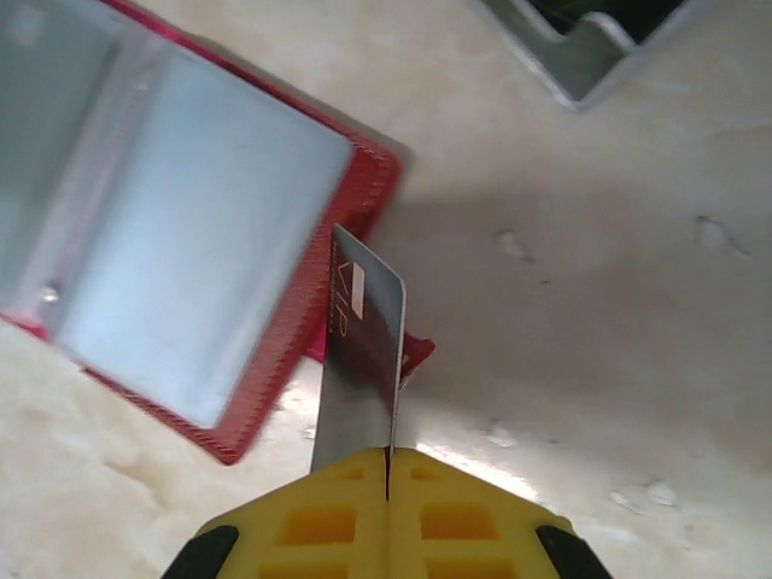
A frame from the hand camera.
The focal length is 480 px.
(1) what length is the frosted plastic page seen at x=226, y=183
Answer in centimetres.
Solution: around 9.9 centimetres
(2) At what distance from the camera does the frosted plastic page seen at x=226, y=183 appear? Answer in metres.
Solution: around 0.137 metres
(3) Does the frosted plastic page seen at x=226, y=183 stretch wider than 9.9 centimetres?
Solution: no
